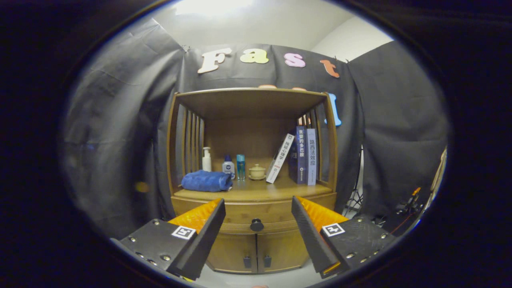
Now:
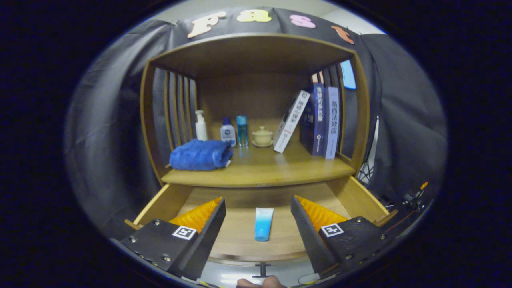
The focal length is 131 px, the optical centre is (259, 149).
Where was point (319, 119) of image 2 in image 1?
[301, 155]
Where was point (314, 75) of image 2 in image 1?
[300, 118]
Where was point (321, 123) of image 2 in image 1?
[303, 158]
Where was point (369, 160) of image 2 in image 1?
[357, 188]
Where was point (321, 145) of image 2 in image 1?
[304, 175]
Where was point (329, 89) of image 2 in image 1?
[308, 130]
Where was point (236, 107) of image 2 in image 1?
[236, 147]
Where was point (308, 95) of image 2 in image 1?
[292, 137]
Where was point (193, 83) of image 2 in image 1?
[202, 122]
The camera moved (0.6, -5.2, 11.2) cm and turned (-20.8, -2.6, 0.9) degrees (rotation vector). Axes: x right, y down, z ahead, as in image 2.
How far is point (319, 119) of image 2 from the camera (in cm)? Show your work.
Match in image 1: (301, 155)
Lens distortion: too large to triangulate
Depth by eye ~ 36.6 cm
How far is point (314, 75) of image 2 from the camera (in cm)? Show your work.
Match in image 1: (300, 118)
Lens distortion: too large to triangulate
Depth by eye ~ 46.8 cm
